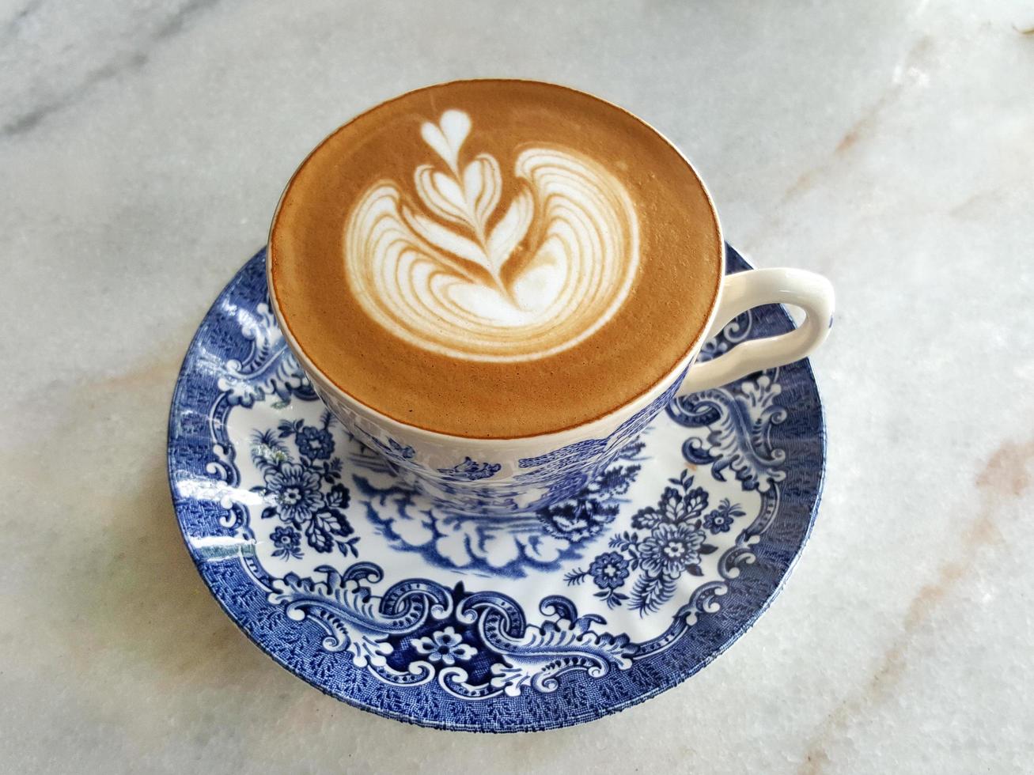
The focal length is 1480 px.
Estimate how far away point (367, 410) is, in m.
0.277
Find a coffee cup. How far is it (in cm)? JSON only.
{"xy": [511, 287], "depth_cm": 29.3}
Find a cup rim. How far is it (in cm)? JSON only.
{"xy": [526, 437], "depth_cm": 27.4}
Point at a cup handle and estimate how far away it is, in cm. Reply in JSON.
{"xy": [765, 347], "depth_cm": 31.3}
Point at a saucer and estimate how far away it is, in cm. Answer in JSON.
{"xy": [484, 578], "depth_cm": 31.6}
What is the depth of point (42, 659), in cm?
32.2
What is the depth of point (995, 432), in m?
0.359
